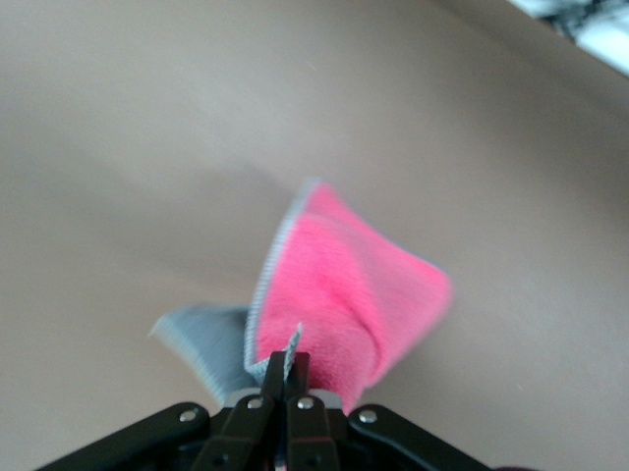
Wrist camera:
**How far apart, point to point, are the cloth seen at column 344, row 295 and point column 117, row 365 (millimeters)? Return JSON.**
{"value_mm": 305}

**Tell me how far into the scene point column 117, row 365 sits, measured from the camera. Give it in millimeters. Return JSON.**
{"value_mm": 390}

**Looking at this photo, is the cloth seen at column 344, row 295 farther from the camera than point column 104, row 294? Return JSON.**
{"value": false}

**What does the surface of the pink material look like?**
Soft and fuzzy

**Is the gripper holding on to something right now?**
Yes, it is.

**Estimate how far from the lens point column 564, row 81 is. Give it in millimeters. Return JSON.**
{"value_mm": 362}

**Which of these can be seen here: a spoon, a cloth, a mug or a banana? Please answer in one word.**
Cloth

